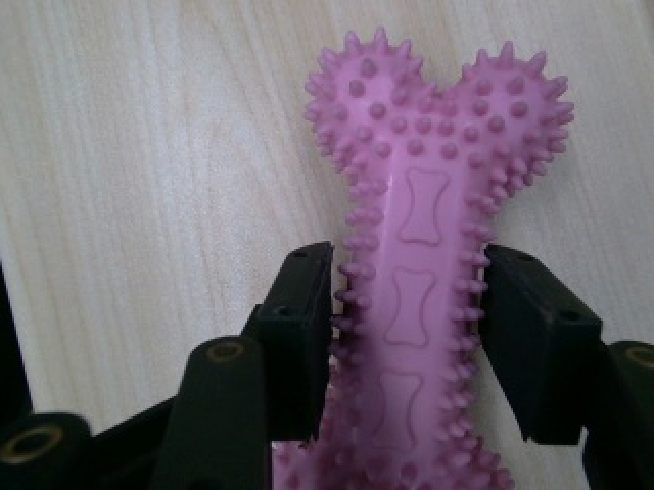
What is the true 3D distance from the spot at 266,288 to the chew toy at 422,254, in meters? Approx. 0.057 meters.
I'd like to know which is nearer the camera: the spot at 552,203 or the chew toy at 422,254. The chew toy at 422,254.
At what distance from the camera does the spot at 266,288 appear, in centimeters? Approx. 12.1 centimeters.
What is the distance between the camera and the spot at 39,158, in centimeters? Approx. 13.1 centimeters.
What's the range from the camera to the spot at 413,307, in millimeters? Approx. 74 millimeters.
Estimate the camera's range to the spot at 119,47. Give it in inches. Approx. 5.1 inches.
